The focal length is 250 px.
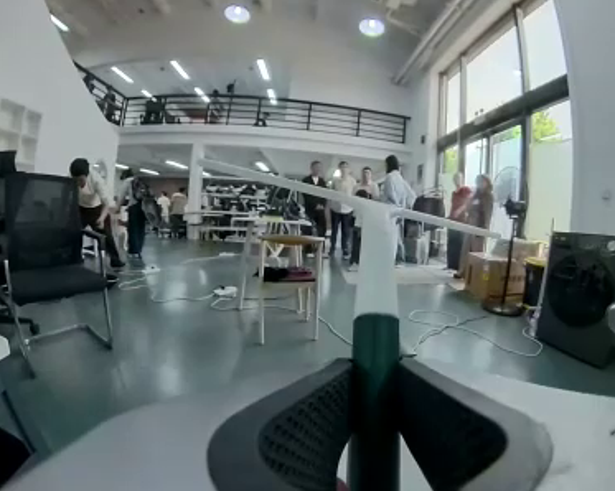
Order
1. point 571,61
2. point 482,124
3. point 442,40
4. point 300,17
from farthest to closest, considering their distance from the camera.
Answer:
point 300,17, point 442,40, point 482,124, point 571,61

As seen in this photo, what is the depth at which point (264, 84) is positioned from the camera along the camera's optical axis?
6451 mm

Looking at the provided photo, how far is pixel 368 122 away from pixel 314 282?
18.219 feet

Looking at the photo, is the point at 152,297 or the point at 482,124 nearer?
the point at 152,297

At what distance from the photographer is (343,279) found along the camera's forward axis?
3.17m

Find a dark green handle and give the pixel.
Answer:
(375,453)

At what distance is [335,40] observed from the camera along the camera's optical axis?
5450 millimetres

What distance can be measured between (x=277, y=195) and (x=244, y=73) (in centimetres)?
608.6

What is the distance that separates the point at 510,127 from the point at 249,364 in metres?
4.16

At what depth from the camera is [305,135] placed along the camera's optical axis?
561.9 cm

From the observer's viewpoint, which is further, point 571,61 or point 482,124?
point 482,124

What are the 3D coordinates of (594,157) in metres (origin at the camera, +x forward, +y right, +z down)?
(1.209, 2.515, -0.805)

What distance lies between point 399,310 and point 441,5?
19.286 feet

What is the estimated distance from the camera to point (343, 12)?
465.1cm

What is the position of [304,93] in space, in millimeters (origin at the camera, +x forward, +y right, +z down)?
(5769, -241, -3827)

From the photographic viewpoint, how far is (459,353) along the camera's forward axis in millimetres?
1333

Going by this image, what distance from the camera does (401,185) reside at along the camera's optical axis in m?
3.41

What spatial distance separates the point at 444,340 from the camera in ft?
4.99
